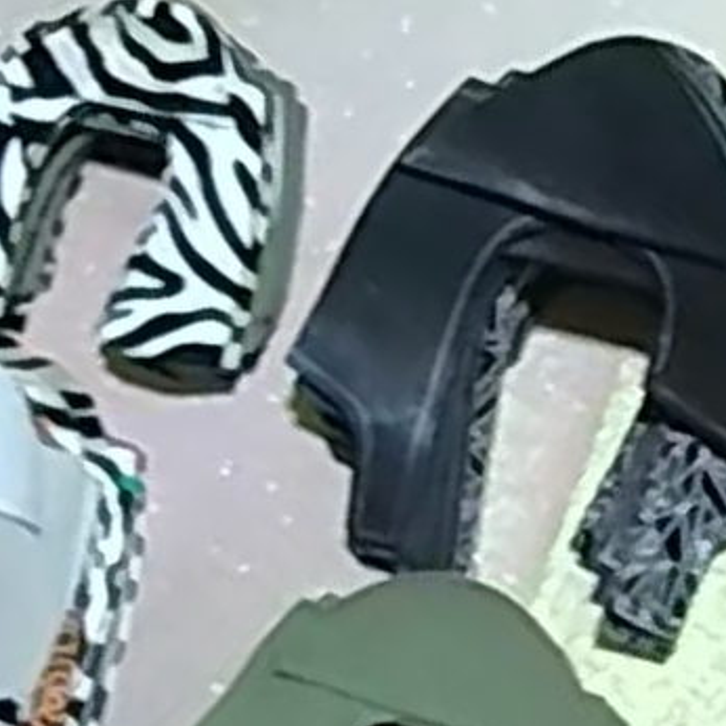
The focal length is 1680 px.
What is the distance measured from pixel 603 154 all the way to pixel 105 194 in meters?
0.257

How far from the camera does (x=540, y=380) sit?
2.212 ft

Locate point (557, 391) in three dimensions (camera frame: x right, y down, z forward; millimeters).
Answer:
(78, 12, 673)

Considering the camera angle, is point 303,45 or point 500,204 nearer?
point 500,204

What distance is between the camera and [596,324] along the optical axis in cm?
68.1

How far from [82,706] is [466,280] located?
208mm

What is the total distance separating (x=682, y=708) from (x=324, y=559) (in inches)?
5.93

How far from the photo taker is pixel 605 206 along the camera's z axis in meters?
0.619

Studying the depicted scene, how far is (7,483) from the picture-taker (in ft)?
2.113

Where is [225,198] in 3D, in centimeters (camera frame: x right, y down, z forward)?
(-5.5, -6.7, 68.2)

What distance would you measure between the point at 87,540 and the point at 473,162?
0.199 meters

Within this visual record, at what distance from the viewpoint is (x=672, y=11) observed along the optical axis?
0.760 metres

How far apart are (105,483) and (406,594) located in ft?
0.441

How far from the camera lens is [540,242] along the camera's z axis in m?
0.631

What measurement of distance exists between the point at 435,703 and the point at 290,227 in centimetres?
22.4

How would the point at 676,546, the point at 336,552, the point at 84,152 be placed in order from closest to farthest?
the point at 676,546 → the point at 336,552 → the point at 84,152

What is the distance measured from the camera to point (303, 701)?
58.8 cm

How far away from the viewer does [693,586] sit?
1.998ft

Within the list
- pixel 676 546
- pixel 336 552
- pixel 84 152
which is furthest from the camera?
pixel 84 152

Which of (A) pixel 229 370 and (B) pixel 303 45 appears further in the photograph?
(B) pixel 303 45

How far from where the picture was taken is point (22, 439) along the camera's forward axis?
64.9cm

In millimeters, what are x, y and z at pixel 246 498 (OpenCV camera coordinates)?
(-46, 53, 681)
